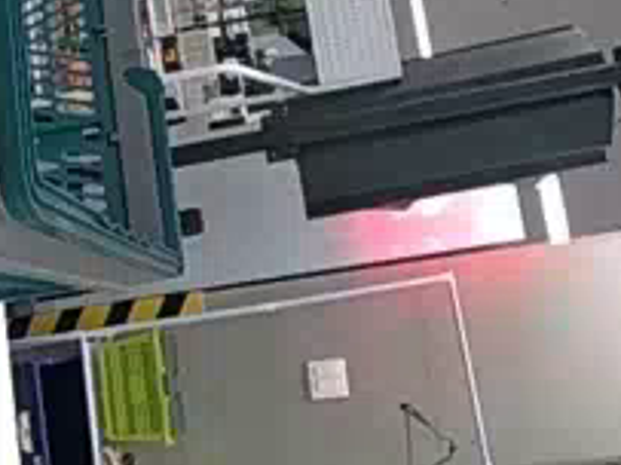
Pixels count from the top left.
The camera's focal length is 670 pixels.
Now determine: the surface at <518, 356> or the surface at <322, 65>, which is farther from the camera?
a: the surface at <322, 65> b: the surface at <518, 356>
b
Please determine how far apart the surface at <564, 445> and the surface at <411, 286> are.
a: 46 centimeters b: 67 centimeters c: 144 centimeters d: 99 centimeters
b
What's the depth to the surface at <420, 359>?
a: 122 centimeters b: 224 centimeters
b
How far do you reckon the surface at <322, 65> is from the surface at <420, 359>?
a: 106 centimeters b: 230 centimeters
a
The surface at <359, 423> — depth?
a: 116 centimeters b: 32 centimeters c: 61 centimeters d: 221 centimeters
d
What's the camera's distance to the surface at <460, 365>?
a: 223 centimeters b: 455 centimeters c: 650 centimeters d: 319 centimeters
a
